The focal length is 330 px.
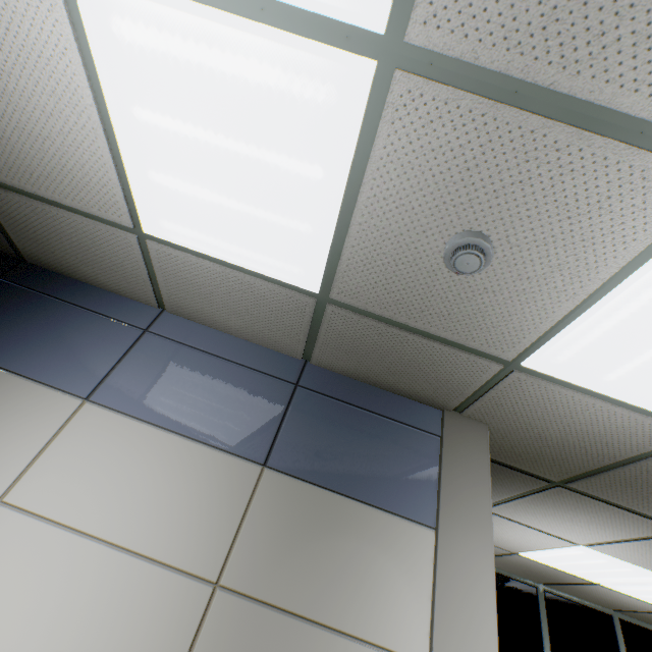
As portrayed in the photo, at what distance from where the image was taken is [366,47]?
902 millimetres

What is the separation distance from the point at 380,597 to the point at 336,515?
0.36 metres

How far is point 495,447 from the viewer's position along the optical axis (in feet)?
7.34

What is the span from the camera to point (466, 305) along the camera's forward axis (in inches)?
56.3

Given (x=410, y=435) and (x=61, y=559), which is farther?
(x=410, y=435)

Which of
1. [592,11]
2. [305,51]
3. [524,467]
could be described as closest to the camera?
[592,11]

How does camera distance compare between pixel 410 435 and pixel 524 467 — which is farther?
pixel 524 467

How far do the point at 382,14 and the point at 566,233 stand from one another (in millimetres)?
866

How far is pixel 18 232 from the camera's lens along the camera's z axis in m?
1.97

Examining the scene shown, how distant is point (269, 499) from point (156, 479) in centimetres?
55

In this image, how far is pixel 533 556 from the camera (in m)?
3.76

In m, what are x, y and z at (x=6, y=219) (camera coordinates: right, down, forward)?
(-1.87, -0.62, 1.90)

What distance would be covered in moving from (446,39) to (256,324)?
1.53 metres

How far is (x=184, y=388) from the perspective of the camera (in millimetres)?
1854

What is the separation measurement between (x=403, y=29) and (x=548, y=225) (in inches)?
29.2

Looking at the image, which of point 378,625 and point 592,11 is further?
point 378,625

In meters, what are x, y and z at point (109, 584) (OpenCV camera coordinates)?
(-0.87, 1.03, 1.30)

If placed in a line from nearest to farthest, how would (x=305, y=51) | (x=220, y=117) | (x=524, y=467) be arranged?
1. (x=305, y=51)
2. (x=220, y=117)
3. (x=524, y=467)

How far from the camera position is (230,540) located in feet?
4.81

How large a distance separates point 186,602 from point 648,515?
3088 mm

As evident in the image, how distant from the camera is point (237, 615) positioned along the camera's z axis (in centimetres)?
132

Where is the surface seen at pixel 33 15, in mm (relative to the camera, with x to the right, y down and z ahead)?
(-960, -1017, 1068)

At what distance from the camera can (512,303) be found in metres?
1.36
